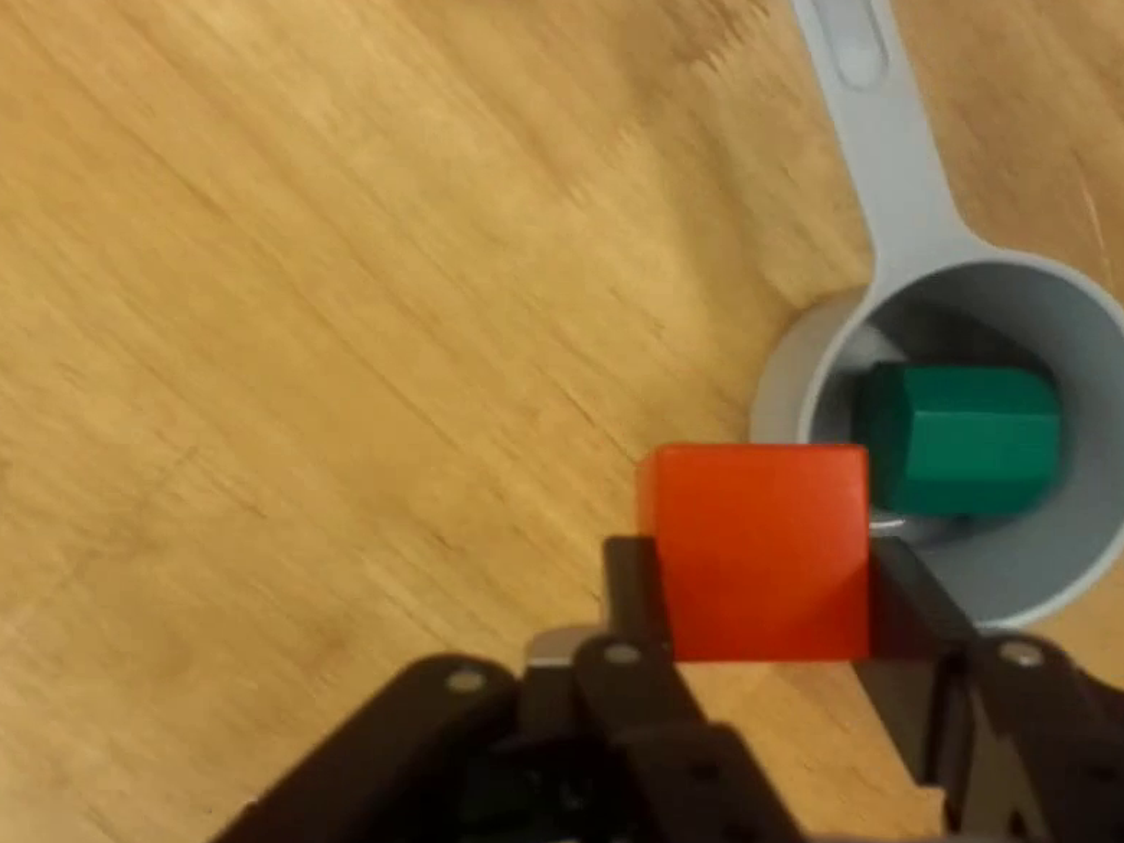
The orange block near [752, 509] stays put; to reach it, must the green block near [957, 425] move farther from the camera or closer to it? Closer.
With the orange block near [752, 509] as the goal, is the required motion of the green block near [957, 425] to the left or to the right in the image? Left.
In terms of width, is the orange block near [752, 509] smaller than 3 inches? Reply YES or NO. YES.
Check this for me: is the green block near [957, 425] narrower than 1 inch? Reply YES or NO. NO.
